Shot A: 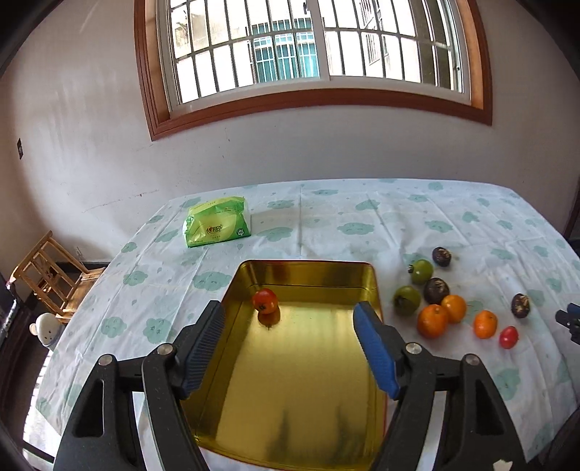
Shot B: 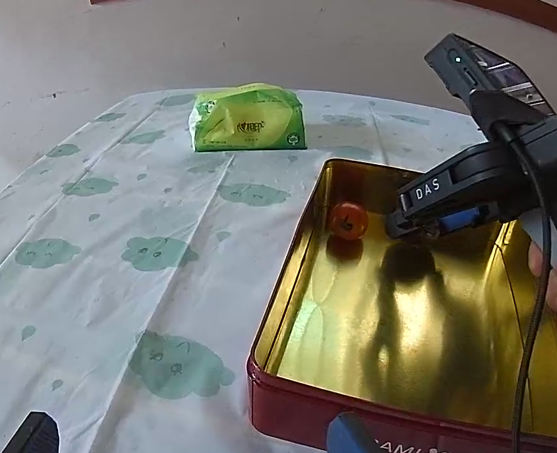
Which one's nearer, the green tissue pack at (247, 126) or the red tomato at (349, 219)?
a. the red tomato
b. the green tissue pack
a
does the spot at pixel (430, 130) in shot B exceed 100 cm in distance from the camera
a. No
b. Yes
a
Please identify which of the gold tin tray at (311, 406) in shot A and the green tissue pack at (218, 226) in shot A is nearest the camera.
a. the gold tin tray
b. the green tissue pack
a
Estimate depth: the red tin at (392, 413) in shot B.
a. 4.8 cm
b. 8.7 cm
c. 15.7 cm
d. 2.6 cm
c
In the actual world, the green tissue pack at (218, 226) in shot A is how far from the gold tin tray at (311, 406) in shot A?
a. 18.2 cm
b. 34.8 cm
b
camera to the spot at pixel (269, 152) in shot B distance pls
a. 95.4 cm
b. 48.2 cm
b
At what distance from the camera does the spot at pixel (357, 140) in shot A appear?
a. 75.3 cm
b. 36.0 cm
a
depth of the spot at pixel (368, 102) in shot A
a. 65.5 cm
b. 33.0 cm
a
